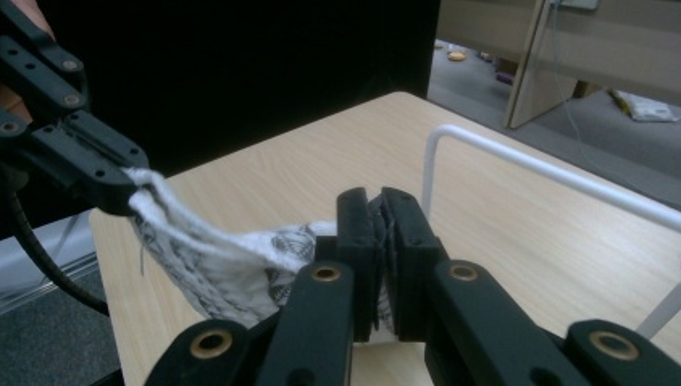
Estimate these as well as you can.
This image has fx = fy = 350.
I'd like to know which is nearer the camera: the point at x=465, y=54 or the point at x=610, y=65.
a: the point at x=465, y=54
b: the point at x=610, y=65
b
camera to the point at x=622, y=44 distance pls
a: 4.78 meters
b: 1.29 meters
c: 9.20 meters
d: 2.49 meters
b
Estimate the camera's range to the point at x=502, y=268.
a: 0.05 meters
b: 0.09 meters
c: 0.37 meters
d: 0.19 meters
c
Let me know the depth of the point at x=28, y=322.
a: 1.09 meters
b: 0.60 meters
a
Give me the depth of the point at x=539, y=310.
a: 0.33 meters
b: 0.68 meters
a
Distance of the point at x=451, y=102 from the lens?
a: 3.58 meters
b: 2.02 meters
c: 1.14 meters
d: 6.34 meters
b
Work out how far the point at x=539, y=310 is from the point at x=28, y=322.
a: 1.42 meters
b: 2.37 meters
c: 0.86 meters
a
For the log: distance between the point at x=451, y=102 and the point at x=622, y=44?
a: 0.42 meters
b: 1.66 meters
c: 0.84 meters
c
